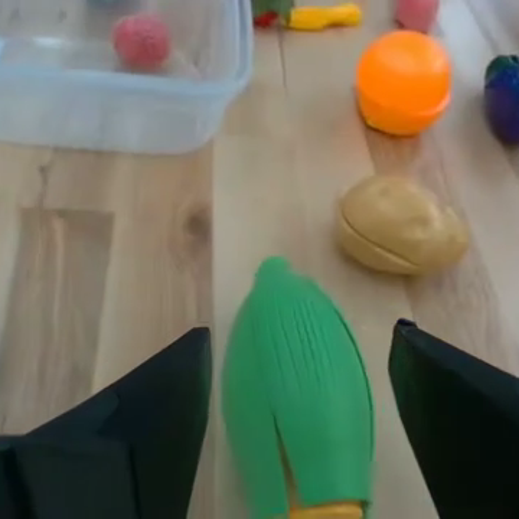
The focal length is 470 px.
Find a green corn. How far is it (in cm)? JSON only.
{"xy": [296, 392], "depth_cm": 13.2}
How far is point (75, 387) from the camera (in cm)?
16.6
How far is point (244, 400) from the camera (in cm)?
13.9
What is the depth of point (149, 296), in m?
0.191
